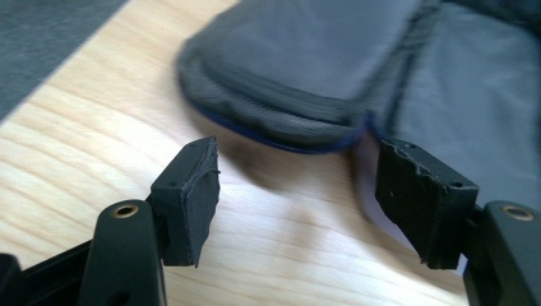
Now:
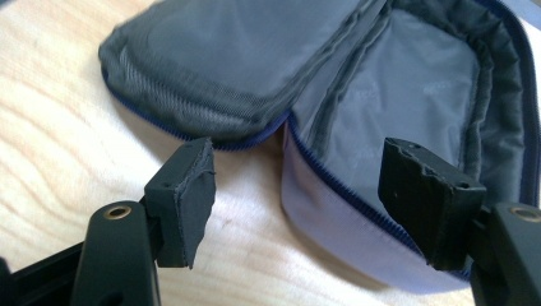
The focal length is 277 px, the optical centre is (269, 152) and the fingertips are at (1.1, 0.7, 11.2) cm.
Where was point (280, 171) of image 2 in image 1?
[354, 172]
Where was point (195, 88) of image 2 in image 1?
[274, 95]
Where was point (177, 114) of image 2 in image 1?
[261, 121]
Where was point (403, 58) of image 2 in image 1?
[460, 51]
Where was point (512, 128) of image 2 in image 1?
out of view
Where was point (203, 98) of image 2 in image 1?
[284, 104]
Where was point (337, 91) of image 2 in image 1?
[402, 89]
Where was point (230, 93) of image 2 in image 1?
[309, 98]
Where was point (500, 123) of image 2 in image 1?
out of view
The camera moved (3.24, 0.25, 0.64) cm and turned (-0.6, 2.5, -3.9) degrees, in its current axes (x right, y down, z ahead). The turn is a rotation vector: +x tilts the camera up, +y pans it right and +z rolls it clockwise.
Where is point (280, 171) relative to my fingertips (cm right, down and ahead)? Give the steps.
Same point in image 1: (354, 172)
Lens distortion: small
With the camera's turn undone = (354, 172) rotated by (0.6, -2.5, 3.9) degrees = (339, 174)
Shift in x = 339 - 280 = 59 px
Pixels from centre = 339 - 269 = 70 px
Depth = (focal length * move right - pixels from centre * move ahead) / shift = (277 * 3.24 - 70 * 0.64) / 59 = (897.48 - 44.8) / 59 = 852.68 / 59 = 14.5 cm
Right of the camera = (x - centre x) * depth / focal length = (280 - 269) * 14.5 / 277 = 0.6 cm
Down from the camera = (y - centre y) * depth / focal length = (171 - 152) * 14.5 / 277 = 1.0 cm
Offset = (right, down, depth) - fingertips = (0.6, 1.0, 14.5) - (1.1, 0.7, 11.2) = (-0.5, 0.3, 3.3) cm
Between the fingers? no
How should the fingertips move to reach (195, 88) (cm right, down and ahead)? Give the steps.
Same point in image 1: (274, 95)
Lens distortion: small
With the camera's turn undone = (274, 95) rotated by (0.6, -2.5, 3.9) degrees = (266, 92)
Shift in x = 266 - 195 = 71 px
Pixels from centre = 266 - 269 = -3 px
Depth = (focal length * move right - pixels from centre * move ahead) / shift = (277 * 3.24 - (-3) * 0.64) / 71 = (897.48 - (-1.92)) / 71 = 899.4 / 71 = 12.7 cm
Right of the camera = (x - centre x) * depth / focal length = (195 - 269) * 12.7 / 277 = -3.4 cm
Down from the camera = (y - centre y) * depth / focal length = (88 - 152) * 12.7 / 277 = -2.9 cm
Offset = (right, down, depth) - fingertips = (-3.4, -2.9, 12.7) - (1.1, 0.7, 11.2) = (-4.5, -3.6, 1.5) cm
Between the fingers? no
